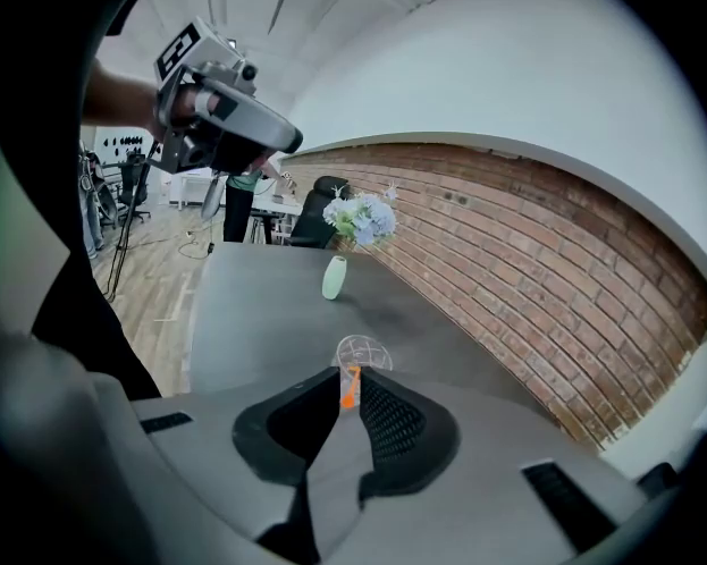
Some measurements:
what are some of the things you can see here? table, vase, flowers, office chair, brick wall
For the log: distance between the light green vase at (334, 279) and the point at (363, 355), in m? 0.244 m
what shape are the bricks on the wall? rectangular
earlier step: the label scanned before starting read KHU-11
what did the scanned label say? KHU-11
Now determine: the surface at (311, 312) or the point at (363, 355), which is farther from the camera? The farther one is the surface at (311, 312).
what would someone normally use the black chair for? it's for sitting on, usually at a desk.
